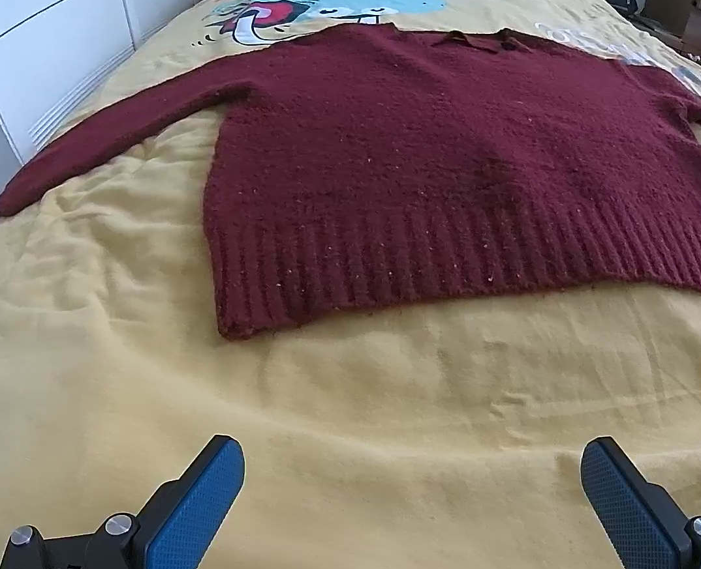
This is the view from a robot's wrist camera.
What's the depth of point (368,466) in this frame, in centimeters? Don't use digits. Fourteen centimetres.
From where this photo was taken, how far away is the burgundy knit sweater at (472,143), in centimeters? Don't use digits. Twenty-four centimetres.
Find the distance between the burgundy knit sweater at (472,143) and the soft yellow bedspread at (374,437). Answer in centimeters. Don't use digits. Nineteen centimetres.
